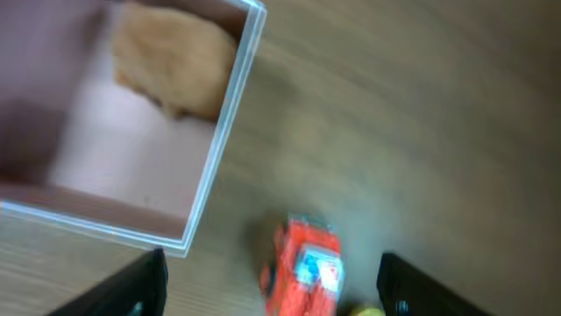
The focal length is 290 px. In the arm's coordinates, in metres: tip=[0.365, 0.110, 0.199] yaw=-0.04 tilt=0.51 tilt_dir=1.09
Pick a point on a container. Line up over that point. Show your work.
Container: at (116, 183)
Spot straight below the gripper: (232, 196)
Error right in the image ≈ -0.113 m
Error up in the image ≈ 0.014 m
Image right, in the arm's axes = (cos(yaw), sin(yaw)) = (cos(-0.04), sin(-0.04)) = (0.999, -0.040)
Image up, in the arm's axes = (-sin(yaw), cos(yaw)) = (0.040, 0.999)
Move = error right × image right + error up × image up = -0.113 × (0.999, -0.040) + 0.014 × (0.040, 0.999) = (-0.112, 0.019) m
New position = tip + move = (0.365, 0.110) + (-0.112, 0.019) = (0.253, 0.129) m
Length of the move = √((-0.112)² + 0.019²) = 0.114 m
Lined up to begin with (within 0.02 m)? 0.114 ≥ 0.02, so no
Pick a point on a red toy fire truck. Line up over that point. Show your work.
Red toy fire truck: at (301, 281)
Spot straight below the gripper: (232, 196)
Error right in the image ≈ 0.055 m
Error up in the image ≈ -0.066 m
Image right, in the arm's axes = (cos(yaw), sin(yaw)) = (cos(-0.04), sin(-0.04)) = (0.999, -0.040)
Image up, in the arm's axes = (-sin(yaw), cos(yaw)) = (0.040, 0.999)
Move = error right × image right + error up × image up = 0.055 × (0.999, -0.040) + (-0.066) × (0.040, 0.999) = (0.052, -0.068) m
New position = tip + move = (0.365, 0.110) + (0.052, -0.068) = (0.417, 0.042) m
Length of the move = √(0.052² + (-0.068)²) = 0.086 m
Lined up to begin with (within 0.02 m)? 0.086 ≥ 0.02, so no
